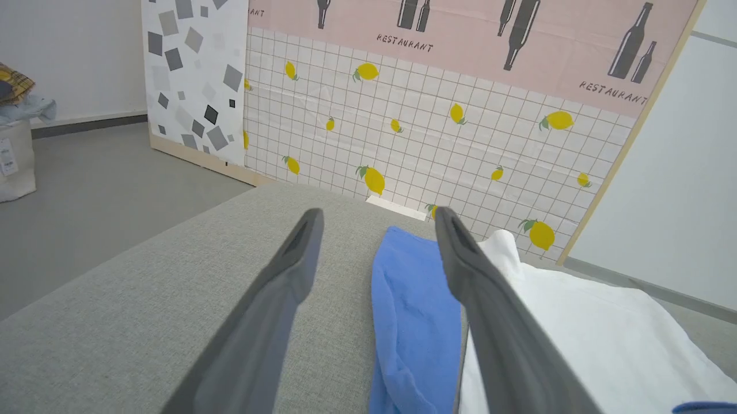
Report the depth value at the surface at <87, 139>. Give it in cm. Answer in JSON. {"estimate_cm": 142.7}
Tell me which of the surface at <561, 48> and the surface at <635, 341> sits nearer to the lens. Answer in JSON. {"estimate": "surface at <635, 341>"}
If you measured straight from the surface at <635, 341> to the surface at <87, 139> with a ruler, what would you get in cm? Answer in JSON. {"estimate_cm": 215.9}
In three-dimensional space, how far apart are the surface at <561, 48> and the surface at <266, 156> in cm? Answer in JSON. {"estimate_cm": 106.5}
Looking at this photo, what's the depth of the surface at <264, 240> in cm? Answer in JSON. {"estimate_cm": 37.4}
Can you measure the surface at <264, 240> to the surface at <181, 51> in cm? Answer in JSON. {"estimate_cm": 116.0}
What's the range from the camera to the surface at <181, 51> in cm? Answer in JSON. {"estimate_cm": 112.0}
Guess how far the surface at <266, 156> is from the lens. Give it in cm. Answer in JSON. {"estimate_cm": 118.1}
